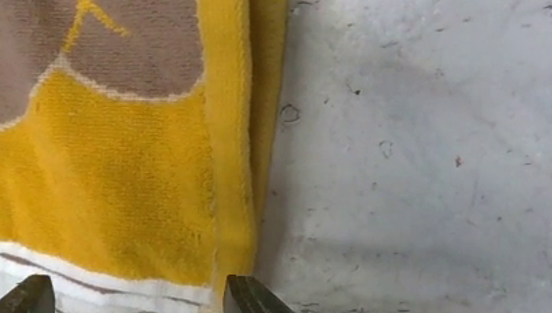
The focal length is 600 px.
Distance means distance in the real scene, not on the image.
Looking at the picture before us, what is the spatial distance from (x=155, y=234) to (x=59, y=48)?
68mm

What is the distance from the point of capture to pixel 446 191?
0.166 metres

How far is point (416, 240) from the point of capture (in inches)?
6.74

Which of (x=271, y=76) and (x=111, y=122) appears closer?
(x=271, y=76)

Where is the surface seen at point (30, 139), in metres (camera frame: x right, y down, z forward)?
(-0.088, -0.007, 0.203)

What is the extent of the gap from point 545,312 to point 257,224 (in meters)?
0.079

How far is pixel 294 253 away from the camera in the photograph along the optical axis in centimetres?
18.4

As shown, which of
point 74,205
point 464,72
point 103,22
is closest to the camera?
point 464,72

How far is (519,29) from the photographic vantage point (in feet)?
0.507

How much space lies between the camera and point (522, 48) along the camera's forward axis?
0.508 feet

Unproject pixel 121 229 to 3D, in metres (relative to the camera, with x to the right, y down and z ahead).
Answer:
(-0.053, 0.025, 0.197)

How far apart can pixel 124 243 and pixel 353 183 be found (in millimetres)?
80

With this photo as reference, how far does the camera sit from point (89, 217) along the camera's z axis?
0.199 metres

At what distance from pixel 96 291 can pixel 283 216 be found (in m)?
0.083

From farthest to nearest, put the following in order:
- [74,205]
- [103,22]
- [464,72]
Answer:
[74,205], [103,22], [464,72]

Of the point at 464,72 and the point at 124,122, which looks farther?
the point at 124,122

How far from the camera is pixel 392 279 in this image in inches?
6.90

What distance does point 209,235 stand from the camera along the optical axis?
0.188m

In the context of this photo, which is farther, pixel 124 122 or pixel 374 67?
pixel 124 122

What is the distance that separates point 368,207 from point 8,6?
132mm

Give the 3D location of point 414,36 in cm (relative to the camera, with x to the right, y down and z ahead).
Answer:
(3.4, -3.0, 16.3)

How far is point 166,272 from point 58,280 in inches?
2.13

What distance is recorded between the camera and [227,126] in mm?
171
